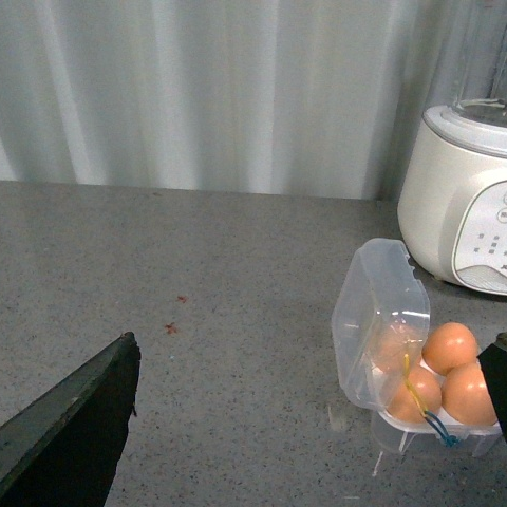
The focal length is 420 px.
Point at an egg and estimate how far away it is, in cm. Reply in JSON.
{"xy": [450, 348], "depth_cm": 33.3}
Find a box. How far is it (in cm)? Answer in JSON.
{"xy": [382, 311], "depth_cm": 25.6}
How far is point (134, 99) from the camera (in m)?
0.633
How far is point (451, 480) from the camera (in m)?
0.291
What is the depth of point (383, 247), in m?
0.289
